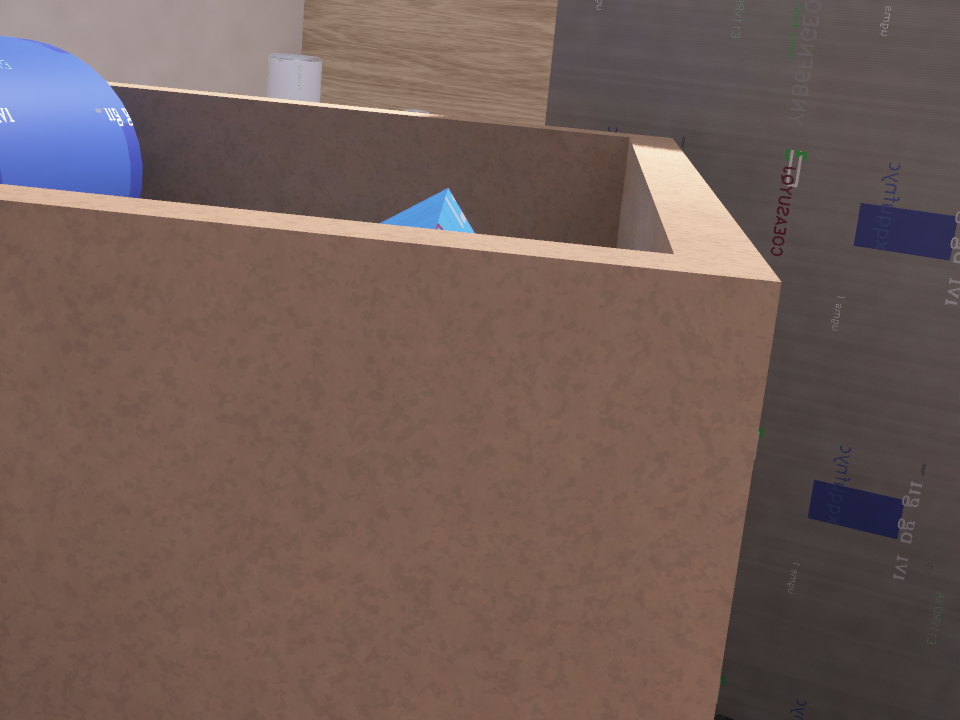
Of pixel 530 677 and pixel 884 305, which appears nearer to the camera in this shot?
pixel 530 677

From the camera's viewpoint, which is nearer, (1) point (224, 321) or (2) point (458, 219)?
(1) point (224, 321)

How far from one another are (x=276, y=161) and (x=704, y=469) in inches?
8.36

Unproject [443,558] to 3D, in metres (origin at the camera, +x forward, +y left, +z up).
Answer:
(0.163, 0.005, -0.025)

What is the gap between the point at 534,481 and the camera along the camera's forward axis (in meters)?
0.160

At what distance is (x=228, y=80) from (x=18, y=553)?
10.945ft

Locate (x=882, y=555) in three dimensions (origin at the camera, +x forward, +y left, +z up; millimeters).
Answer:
(359, -112, -54)

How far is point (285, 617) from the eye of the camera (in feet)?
0.548

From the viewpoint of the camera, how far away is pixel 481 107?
3211 mm

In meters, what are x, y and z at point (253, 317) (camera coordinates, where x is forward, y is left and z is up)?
(0.157, 0.028, 0.005)

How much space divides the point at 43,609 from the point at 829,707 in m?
0.267

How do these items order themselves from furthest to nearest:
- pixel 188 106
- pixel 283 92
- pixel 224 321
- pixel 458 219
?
pixel 283 92, pixel 188 106, pixel 458 219, pixel 224 321

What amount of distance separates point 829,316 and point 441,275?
0.727ft

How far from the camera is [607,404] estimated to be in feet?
0.514

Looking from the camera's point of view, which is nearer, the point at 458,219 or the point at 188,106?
the point at 458,219

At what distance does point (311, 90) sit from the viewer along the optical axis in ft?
5.879

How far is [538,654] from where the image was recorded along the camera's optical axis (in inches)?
6.52

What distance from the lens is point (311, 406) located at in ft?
0.524

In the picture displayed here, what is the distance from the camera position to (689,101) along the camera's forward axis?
14.05 inches

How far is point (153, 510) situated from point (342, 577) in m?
0.026

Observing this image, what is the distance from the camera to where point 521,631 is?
0.165 meters

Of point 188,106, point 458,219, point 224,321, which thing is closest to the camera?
point 224,321
